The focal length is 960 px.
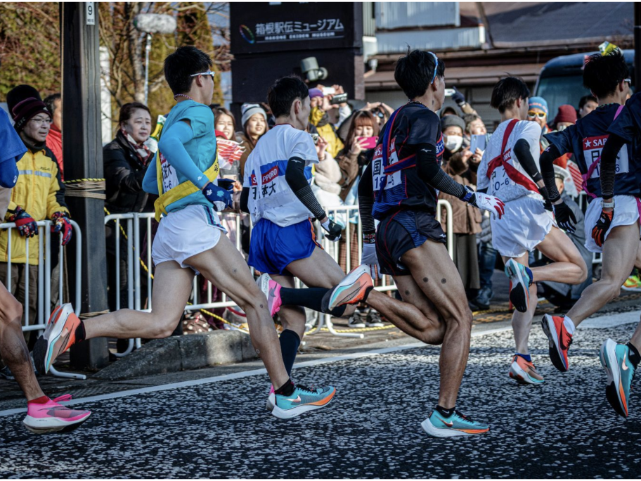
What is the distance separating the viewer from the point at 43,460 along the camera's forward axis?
14.7ft

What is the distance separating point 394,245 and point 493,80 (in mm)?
27329

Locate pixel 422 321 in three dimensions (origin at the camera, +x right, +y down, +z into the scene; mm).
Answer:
(523, 418, 4944)

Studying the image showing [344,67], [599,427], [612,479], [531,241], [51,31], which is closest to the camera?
[612,479]

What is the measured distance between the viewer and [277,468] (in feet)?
14.1

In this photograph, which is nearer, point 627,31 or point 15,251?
point 15,251

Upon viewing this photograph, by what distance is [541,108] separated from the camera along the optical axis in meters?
10.3

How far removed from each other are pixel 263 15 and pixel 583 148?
27.6ft

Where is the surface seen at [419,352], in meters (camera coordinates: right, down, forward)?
(0.76, 0.86, 7.39)

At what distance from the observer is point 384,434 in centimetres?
488

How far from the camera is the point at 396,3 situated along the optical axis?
36703 millimetres

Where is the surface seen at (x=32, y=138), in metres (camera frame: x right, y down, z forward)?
(-2.08, -0.74, 6.94)

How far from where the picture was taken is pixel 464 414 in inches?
207

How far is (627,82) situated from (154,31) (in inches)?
524

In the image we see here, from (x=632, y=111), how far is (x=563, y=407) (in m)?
1.68

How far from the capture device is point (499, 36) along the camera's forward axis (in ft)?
117

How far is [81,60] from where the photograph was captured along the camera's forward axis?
7.03m

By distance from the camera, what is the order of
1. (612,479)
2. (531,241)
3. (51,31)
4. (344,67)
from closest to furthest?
(612,479), (531,241), (344,67), (51,31)

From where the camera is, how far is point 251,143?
8.86 metres

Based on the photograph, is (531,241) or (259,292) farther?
(531,241)

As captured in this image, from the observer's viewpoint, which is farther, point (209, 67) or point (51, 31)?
point (51, 31)

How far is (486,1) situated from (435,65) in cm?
3568

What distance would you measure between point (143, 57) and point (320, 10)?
396 inches
